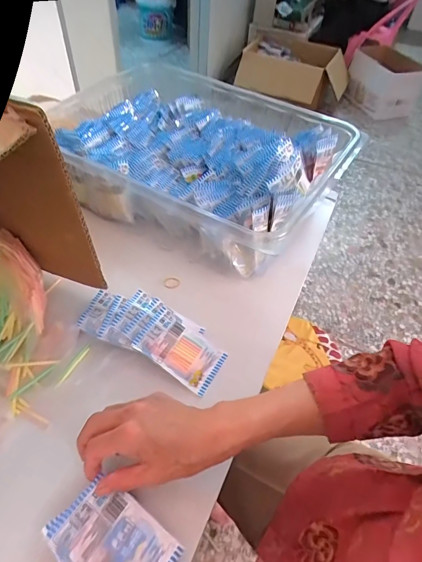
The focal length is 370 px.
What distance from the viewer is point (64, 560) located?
0.308m

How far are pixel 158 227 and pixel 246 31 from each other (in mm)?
2161

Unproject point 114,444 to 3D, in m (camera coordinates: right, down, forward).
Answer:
(-0.082, 0.139, 0.311)

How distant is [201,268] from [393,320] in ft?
3.546

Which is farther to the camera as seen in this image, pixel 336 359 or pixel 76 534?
pixel 336 359

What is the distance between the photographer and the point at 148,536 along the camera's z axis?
322 mm

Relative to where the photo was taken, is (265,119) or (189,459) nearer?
(189,459)

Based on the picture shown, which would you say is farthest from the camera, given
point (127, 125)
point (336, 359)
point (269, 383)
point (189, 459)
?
point (336, 359)

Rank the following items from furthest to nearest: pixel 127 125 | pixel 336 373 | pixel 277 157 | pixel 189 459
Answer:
pixel 127 125, pixel 277 157, pixel 336 373, pixel 189 459

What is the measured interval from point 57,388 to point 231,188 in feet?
1.190

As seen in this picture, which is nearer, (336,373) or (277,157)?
(336,373)

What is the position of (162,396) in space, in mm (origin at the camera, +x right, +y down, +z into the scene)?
(-47, 112, 355)

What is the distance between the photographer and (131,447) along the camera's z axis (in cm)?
31.2

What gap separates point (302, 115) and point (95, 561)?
2.151 feet

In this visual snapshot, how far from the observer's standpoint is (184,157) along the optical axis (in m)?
0.610

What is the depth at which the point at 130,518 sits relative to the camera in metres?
0.330

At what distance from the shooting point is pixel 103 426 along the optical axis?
0.340 meters

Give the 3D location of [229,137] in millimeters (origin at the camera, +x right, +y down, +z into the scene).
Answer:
(31, -244, 623)

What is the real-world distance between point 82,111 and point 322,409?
105.1cm

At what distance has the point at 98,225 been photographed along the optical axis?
1.977 feet

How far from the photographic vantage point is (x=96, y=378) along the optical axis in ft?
1.401

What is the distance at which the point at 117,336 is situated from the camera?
44.6 centimetres

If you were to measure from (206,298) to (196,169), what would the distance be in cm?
22.2
